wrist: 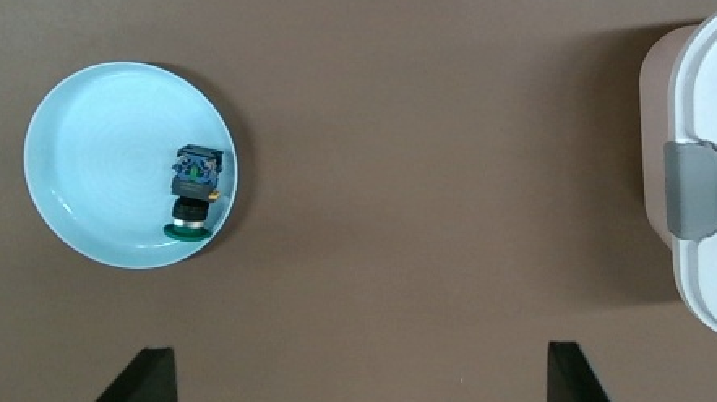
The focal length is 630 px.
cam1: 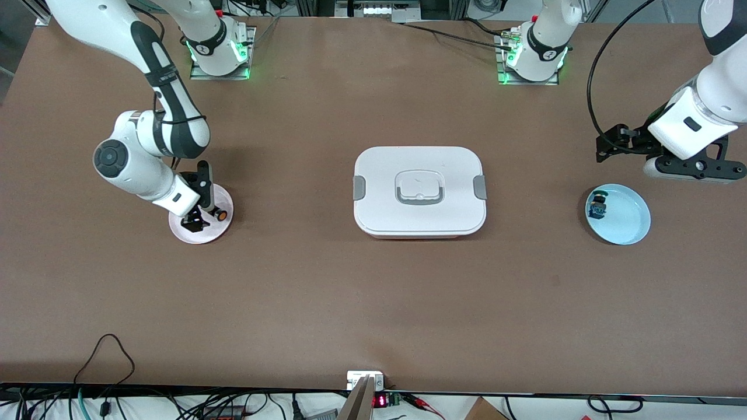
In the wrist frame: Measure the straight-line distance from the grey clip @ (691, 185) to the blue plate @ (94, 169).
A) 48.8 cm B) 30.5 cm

A

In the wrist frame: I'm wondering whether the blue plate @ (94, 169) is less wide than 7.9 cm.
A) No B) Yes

A

